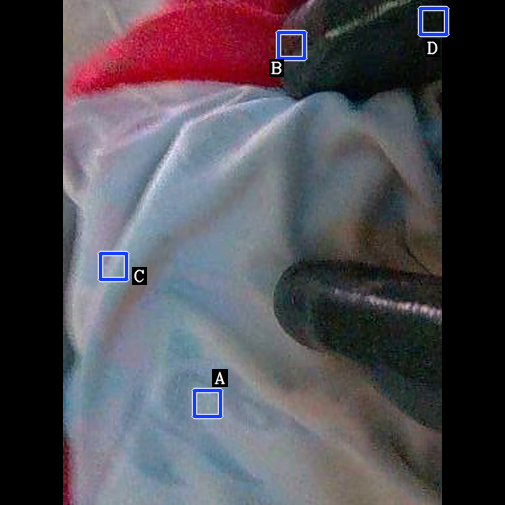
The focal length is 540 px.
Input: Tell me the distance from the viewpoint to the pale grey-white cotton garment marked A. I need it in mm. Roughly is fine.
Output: 110 mm.
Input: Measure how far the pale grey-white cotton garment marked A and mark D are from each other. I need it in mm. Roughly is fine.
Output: 82 mm.
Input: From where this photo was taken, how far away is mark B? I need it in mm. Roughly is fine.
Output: 84 mm.
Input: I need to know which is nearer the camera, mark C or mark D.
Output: Mark D.
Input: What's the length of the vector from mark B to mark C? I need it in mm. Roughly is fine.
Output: 57 mm.
